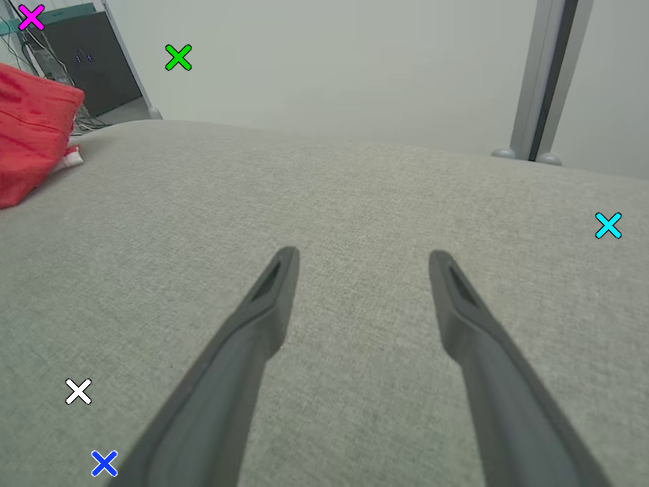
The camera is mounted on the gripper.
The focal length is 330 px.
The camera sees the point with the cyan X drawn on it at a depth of 18 cm.
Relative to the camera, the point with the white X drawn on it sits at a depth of 16 cm.
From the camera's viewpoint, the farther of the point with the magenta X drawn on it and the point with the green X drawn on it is the point with the magenta X drawn on it.
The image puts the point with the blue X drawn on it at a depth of 14 cm.
